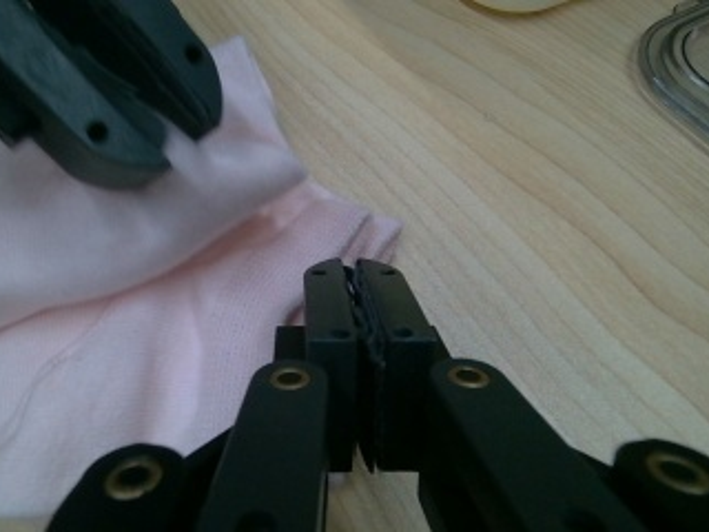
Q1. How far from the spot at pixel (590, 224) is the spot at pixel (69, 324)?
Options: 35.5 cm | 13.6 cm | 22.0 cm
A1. 13.6 cm

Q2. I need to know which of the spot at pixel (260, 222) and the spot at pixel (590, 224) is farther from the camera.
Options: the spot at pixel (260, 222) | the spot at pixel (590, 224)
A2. the spot at pixel (590, 224)

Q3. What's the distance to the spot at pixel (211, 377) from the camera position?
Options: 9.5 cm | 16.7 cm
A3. 9.5 cm

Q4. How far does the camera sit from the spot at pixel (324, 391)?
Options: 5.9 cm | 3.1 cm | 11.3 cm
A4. 5.9 cm

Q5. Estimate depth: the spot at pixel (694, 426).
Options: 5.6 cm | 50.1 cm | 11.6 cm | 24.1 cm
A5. 11.6 cm

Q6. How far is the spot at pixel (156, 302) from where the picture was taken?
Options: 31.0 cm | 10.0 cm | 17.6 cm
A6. 10.0 cm

